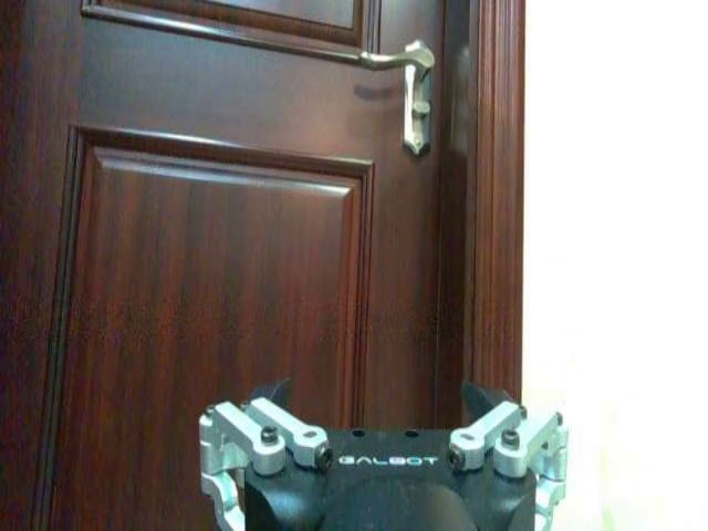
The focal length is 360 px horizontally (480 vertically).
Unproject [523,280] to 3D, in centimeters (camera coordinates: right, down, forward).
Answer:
(23.3, 1.1, 50.2)

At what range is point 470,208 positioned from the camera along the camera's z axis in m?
0.509

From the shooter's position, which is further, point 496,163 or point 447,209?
point 447,209

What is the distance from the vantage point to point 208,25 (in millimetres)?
552

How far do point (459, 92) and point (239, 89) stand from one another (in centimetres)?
33.9

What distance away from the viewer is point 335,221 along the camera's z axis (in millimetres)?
571

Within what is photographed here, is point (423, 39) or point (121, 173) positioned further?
point (423, 39)

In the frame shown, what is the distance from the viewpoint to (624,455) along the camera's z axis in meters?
0.504

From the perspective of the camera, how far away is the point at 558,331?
0.504m

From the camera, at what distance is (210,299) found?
53.5 centimetres

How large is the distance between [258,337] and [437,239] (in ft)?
1.004

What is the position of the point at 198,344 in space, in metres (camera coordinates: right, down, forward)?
(-0.233, 0.082, 0.530)

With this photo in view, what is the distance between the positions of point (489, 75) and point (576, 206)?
0.191 metres

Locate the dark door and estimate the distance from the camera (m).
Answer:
[222, 276], 0.539 m

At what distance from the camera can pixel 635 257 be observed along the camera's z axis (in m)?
0.529

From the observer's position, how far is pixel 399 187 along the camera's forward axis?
1.927 ft

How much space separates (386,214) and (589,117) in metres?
0.320
